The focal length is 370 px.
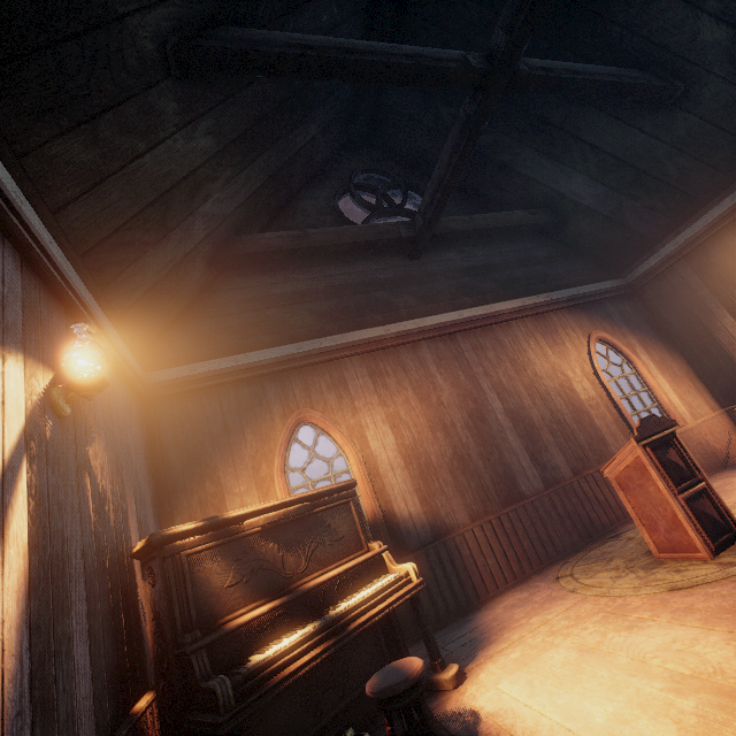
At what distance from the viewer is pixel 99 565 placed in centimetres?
250

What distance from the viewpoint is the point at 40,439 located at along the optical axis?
214 cm

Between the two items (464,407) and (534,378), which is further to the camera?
(534,378)

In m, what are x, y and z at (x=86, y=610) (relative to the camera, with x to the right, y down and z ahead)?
(-1.68, 1.45, 2.20)

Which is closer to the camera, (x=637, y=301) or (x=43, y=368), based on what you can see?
(x=43, y=368)

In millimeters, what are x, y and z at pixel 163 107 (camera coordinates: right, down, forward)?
(-1911, -2439, 3445)

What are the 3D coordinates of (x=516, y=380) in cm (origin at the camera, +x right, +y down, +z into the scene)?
(259, 21, 641)

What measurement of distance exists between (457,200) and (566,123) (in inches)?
93.7

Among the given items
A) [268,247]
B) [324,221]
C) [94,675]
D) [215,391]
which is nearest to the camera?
[94,675]

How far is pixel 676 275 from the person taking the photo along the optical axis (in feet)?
24.5

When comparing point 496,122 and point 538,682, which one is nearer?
point 538,682

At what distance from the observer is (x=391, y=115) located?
25.5ft

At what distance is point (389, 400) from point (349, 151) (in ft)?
19.7

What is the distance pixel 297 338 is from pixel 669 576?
515 centimetres

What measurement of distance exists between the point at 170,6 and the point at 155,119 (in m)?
0.85

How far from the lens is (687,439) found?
6.66 metres

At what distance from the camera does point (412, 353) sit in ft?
20.2

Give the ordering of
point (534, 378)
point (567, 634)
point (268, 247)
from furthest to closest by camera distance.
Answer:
point (534, 378)
point (268, 247)
point (567, 634)

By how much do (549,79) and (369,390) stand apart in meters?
4.79

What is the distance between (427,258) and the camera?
24.0 ft

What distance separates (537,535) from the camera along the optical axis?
5.21 metres

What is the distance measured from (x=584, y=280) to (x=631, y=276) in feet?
3.49

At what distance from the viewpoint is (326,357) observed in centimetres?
563
